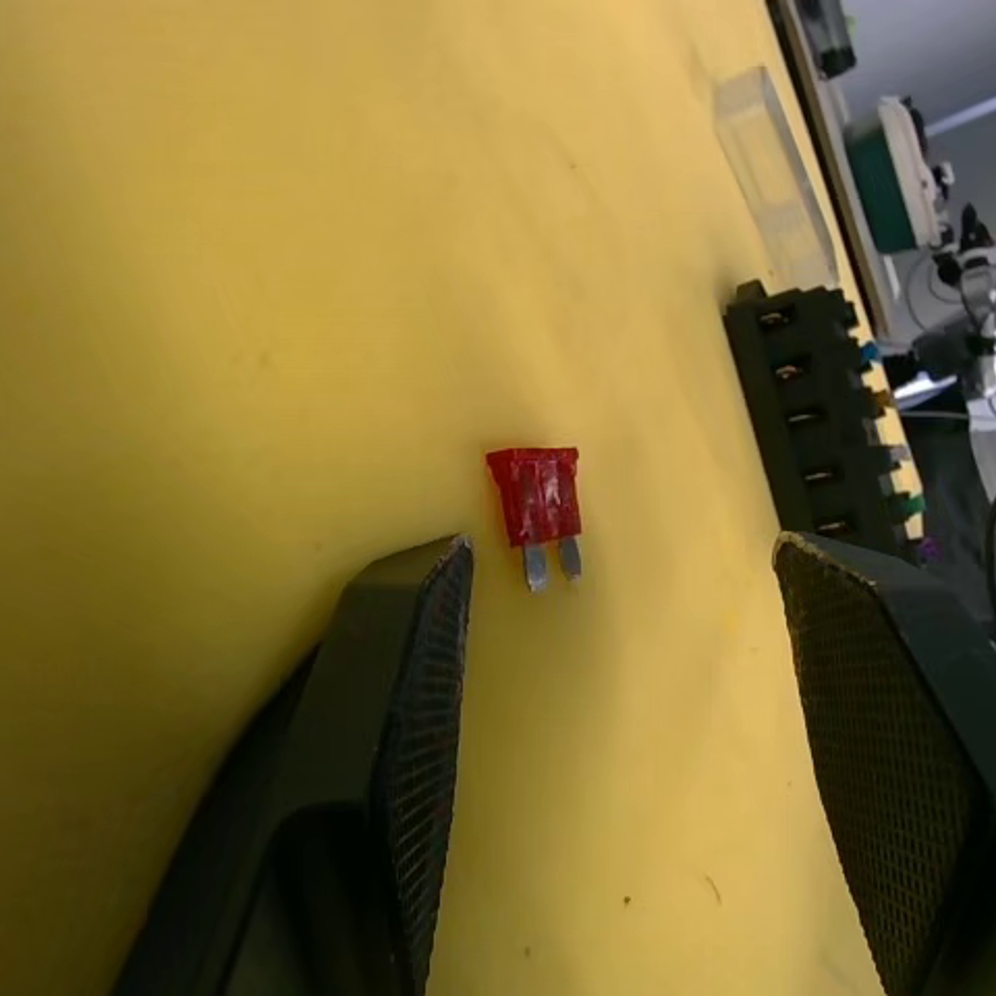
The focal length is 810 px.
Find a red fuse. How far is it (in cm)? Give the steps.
Pixel: (532, 492)
Opposite edges: (531, 449), (539, 590)
Apparent size = sqrt((539 - 531)^2 + (590 - 449)^2) = 141 px
Physical size: about 2.0 cm
Depth = focal length * physical size / apparent size = 810 * 2.0 / 141 = 11.5 cm
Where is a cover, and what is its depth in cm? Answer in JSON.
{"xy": [770, 146], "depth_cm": 31.4}
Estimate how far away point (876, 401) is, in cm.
23.6
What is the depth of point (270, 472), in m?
0.08
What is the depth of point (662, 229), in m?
0.22
